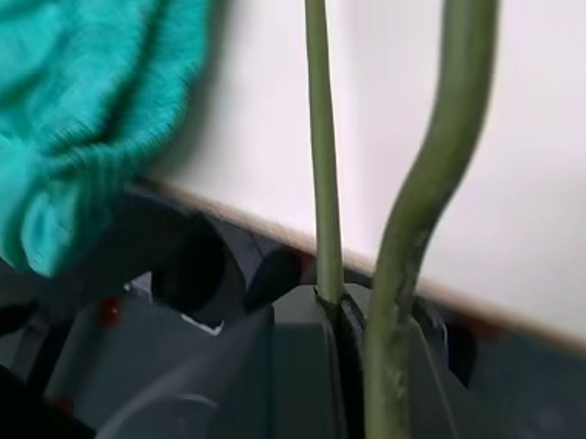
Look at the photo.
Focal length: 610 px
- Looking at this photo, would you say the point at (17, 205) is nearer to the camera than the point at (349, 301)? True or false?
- false
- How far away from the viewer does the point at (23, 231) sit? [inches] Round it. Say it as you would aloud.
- seven inches
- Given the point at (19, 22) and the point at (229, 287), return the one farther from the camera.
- the point at (229, 287)
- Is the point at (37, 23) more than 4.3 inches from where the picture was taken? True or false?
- true
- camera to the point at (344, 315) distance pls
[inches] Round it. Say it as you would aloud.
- three inches
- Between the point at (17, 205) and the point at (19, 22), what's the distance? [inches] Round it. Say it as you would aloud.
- two inches
